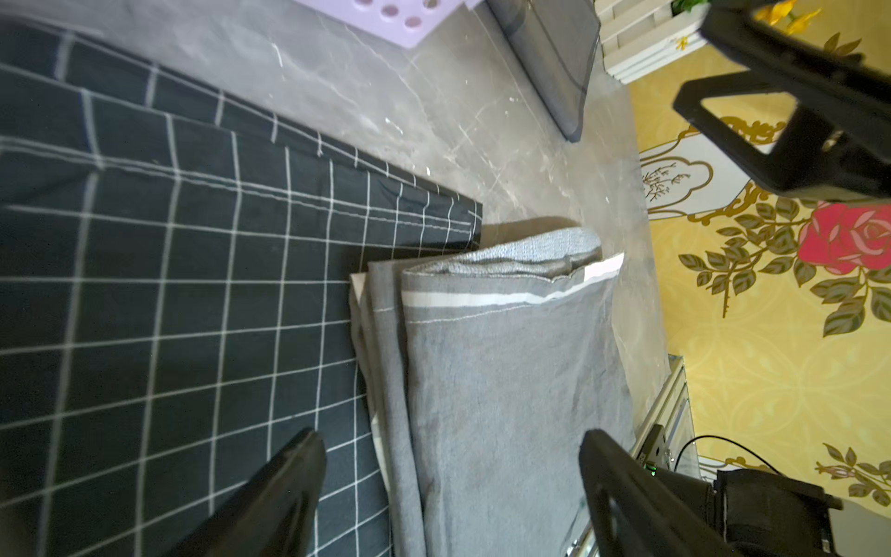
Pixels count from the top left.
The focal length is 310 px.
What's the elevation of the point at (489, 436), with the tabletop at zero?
2.1 centimeters.
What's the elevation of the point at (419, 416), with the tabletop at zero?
1.8 centimeters.
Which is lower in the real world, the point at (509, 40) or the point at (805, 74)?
The point at (509, 40).
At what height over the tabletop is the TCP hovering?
6.9 centimeters.
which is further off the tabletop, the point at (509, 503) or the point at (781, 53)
The point at (781, 53).
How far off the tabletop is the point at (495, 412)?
2.1 centimeters.
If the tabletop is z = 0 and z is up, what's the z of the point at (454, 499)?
1.7 centimeters.
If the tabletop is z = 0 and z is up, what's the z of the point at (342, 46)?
0.0 centimeters.
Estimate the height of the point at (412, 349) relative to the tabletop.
2.1 centimeters.
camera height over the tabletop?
14.3 centimeters.
